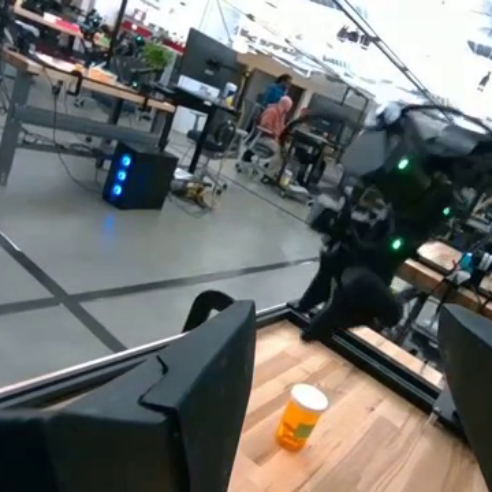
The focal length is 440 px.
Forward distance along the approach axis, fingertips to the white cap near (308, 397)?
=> 333mm
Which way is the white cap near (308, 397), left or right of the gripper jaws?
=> left
